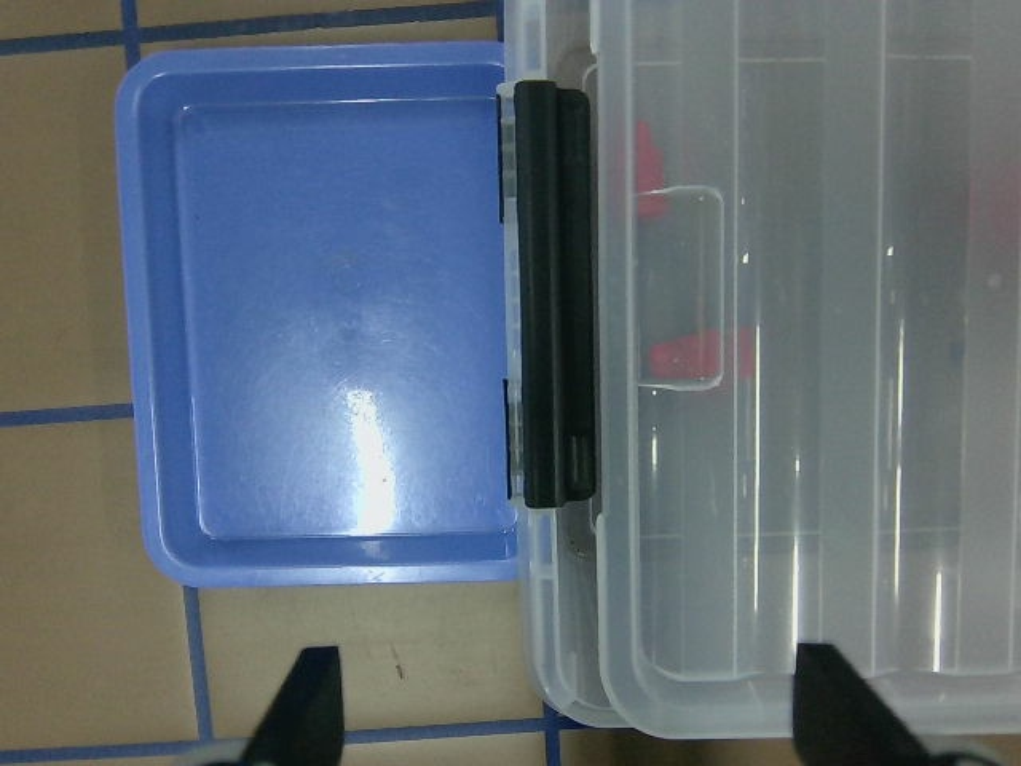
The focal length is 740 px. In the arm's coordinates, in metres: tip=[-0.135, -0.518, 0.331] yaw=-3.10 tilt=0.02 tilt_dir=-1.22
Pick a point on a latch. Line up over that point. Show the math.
Latch: at (555, 294)
Where the gripper would land: (546, 490)
Error right in the image ≈ 0.004 m
Error up in the image ≈ 0.083 m
Image right, in the arm's axes = (cos(yaw), sin(yaw)) = (cos(-3.10), sin(-3.10)) = (-0.999, -0.042)
Image up, in the arm's axes = (-sin(yaw), cos(yaw)) = (0.042, -0.999)
Move = error right × image right + error up × image up = 0.004 × (-0.999, -0.042) + 0.083 × (0.042, -0.999) = (-0.001, -0.083) m
Target = tip + move = (-0.135, -0.518) + (-0.001, -0.083) = (-0.136, -0.601) m
Distance to move = √((-0.001)² + (-0.083)²) = 0.083 m
Lined up before moving (within 0.02 m)? 0.083 ≥ 0.02, so no
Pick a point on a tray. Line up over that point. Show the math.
Tray: at (335, 319)
Where the gripper would land: (546, 490)
Error right in the image ≈ -0.131 m
Error up in the image ≈ 0.074 m
Image right, in the arm's axes = (cos(yaw), sin(yaw)) = (cos(-3.10), sin(-3.10)) = (-0.999, -0.042)
Image up, in the arm's axes = (-sin(yaw), cos(yaw)) = (0.042, -0.999)
Move = error right × image right + error up × image up = -0.131 × (-0.999, -0.042) + 0.074 × (0.042, -0.999) = (0.134, -0.068) m
Target = tip + move = (-0.135, -0.518) + (0.134, -0.068) = (-0.001, -0.586) m
Distance to move = √(0.134² + (-0.068)²) = 0.150 m
Lined up before moving (within 0.02 m)? 0.150 ≥ 0.02, so no
